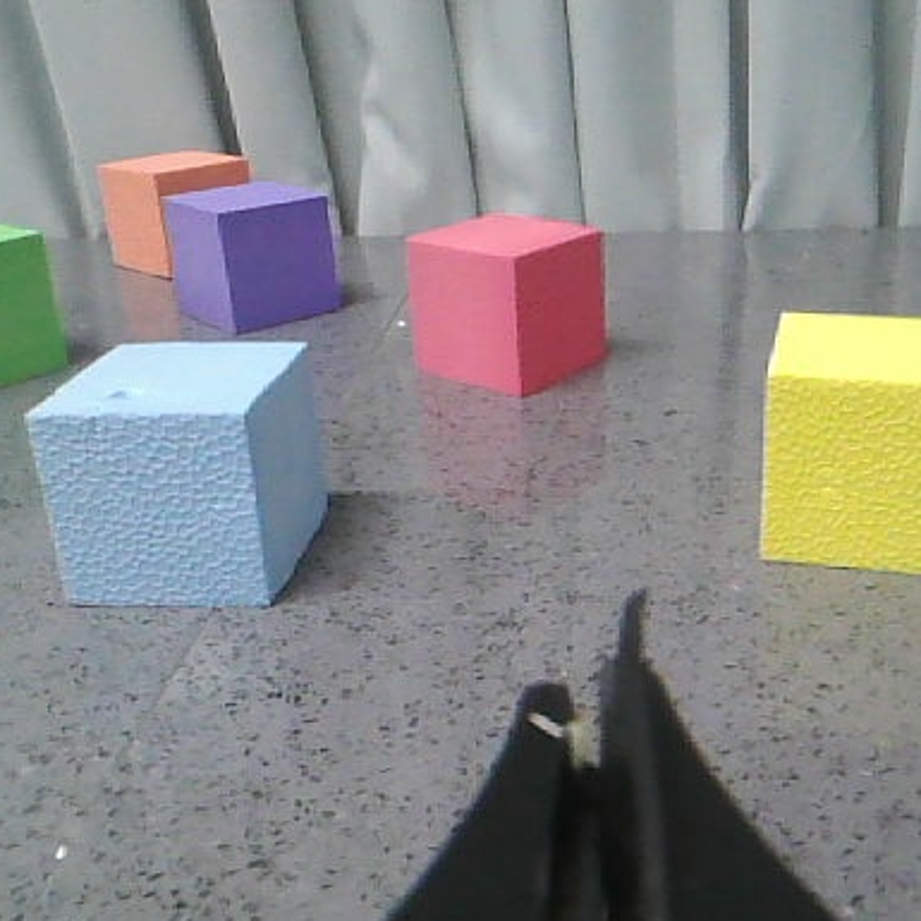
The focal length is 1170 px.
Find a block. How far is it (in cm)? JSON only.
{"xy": [876, 400], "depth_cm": 32.5}
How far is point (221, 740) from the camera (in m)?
0.279
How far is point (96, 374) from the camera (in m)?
0.349
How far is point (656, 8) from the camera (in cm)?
72.2
